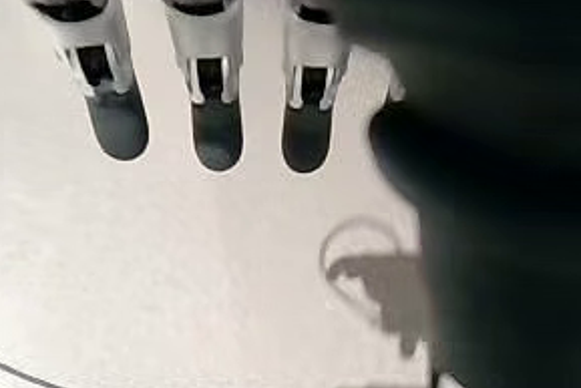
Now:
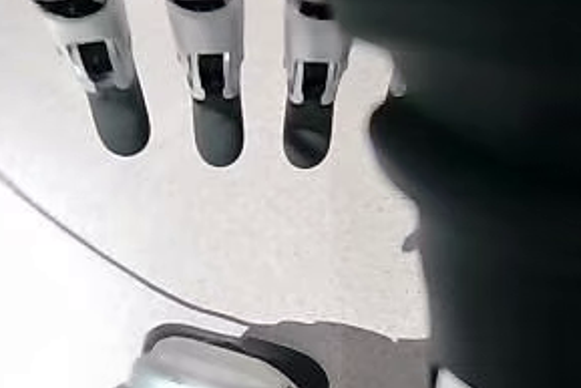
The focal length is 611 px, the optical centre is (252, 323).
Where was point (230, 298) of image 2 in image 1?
[131, 378]
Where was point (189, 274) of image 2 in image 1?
[87, 357]
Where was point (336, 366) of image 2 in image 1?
out of view
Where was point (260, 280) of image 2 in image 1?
[162, 356]
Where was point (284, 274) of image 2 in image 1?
[186, 347]
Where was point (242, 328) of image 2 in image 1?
out of view
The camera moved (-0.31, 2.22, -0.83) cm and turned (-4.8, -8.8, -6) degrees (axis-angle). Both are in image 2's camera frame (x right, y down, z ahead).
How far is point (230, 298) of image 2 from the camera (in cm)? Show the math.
Same point in image 1: (131, 378)
Lens distortion: small
With the camera's turn undone = (131, 378) rotated by (4.8, 8.8, 6) degrees = (224, 318)
Parallax in y = 318 − 298 = 20 px
Pixels from centre = 318 − 323 = -5 px
Depth = (focal length × move down − pixels from centre × move ahead) / parallax = (611 × 2.22 − (-5) × (-0.83)) / 20 = (1356.42 − 4.15) / 20 = 1352.27 / 20 = 67.6 cm
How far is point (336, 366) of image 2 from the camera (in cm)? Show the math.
Same point in image 1: out of view, so can't triangulate
Depth by eye ≈ 67.9 cm
